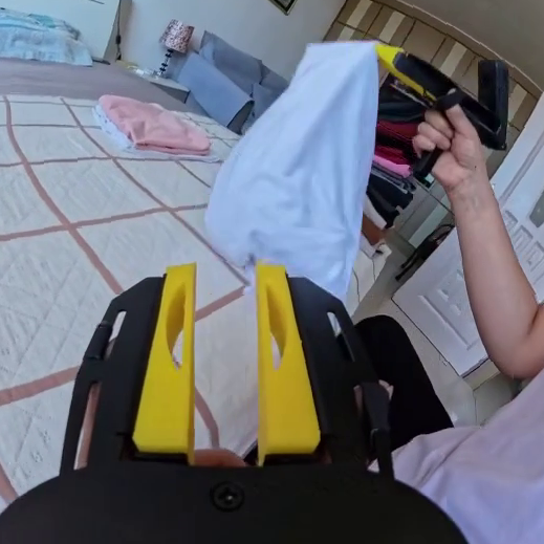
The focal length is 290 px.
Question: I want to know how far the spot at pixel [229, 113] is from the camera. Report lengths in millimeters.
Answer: 2370 millimeters.

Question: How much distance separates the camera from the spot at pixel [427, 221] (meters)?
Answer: 4.277 meters.

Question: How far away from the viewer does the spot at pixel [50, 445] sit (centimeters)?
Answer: 18.3 centimeters.

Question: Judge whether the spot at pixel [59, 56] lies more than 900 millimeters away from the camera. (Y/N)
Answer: Y.

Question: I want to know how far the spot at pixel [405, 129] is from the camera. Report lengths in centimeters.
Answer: 83.9 centimeters.

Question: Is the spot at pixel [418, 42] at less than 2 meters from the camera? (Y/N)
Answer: N.

